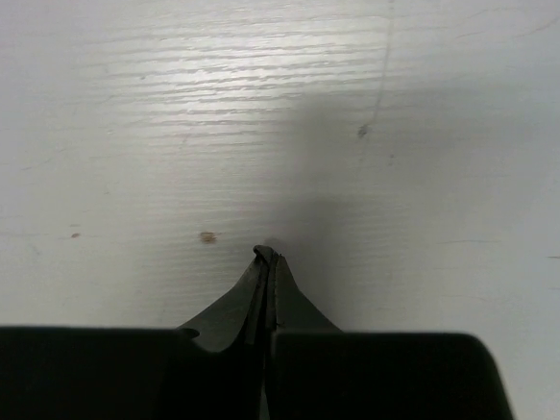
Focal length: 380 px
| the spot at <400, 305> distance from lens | 6.1 inches |
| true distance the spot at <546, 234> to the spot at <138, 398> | 6.5 inches |
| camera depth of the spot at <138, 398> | 1.2 inches |
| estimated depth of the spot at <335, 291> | 6.1 inches |
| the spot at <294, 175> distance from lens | 5.7 inches |
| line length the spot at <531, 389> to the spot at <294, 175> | 5.7 inches |
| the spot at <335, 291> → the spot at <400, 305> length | 1.1 inches |
